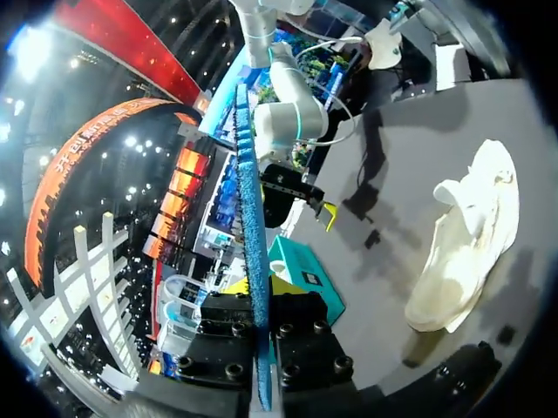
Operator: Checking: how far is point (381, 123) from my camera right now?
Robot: 49.9 cm.
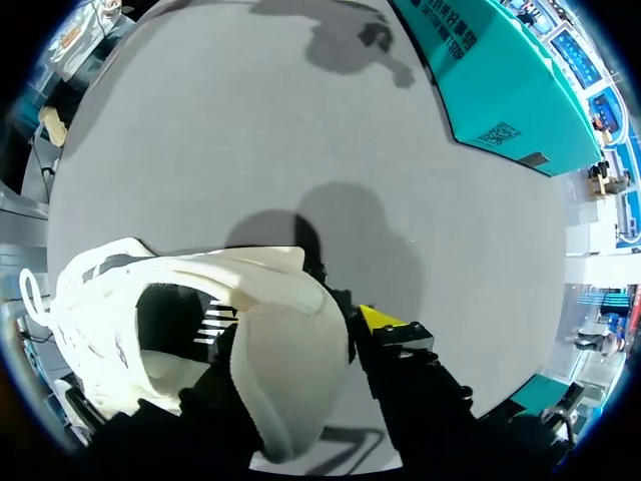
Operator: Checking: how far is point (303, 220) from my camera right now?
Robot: 15.8 cm.
